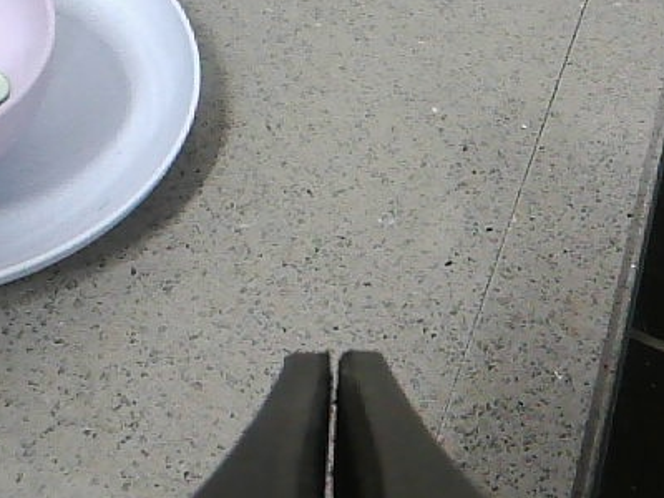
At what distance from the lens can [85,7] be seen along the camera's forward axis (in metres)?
0.391

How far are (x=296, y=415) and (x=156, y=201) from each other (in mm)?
265

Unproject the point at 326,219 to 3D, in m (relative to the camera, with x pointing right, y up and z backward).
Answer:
(-0.002, 0.013, -0.357)

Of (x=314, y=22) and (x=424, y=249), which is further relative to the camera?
(x=314, y=22)

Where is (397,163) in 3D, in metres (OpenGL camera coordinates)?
(0.031, 0.040, -0.381)

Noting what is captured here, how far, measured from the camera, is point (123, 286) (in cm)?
32.5

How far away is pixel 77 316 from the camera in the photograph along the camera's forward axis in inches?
12.39

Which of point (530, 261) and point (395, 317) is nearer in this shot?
point (395, 317)

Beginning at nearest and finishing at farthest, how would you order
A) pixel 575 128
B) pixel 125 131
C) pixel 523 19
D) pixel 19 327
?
1. pixel 19 327
2. pixel 125 131
3. pixel 575 128
4. pixel 523 19

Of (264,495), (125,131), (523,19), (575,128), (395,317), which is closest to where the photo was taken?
(264,495)

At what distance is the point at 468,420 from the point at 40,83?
0.205 metres

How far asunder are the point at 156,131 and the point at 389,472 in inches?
11.24

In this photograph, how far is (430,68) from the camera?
420 mm

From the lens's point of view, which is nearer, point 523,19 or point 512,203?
point 512,203

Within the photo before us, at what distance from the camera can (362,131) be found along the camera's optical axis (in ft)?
1.275

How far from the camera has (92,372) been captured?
0.304m

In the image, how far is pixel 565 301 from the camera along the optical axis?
352 mm

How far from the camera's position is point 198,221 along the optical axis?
1.137 ft

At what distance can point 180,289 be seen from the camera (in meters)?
0.328

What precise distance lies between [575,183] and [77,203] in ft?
0.740

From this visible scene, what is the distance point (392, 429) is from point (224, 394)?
0.220 meters

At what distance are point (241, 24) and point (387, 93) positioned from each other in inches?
3.31

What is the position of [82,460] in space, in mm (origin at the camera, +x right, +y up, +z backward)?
(-85, -72, -287)
